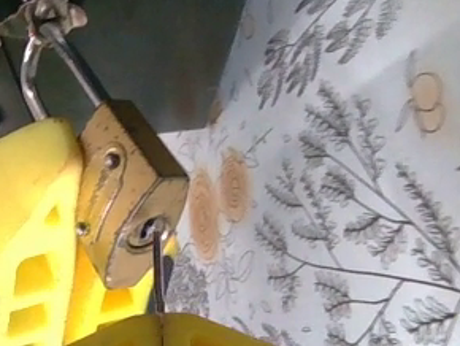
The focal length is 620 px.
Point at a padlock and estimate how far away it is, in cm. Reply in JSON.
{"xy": [134, 191], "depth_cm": 11.6}
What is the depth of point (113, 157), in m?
0.122
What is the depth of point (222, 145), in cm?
25.8
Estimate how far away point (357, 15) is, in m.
0.162
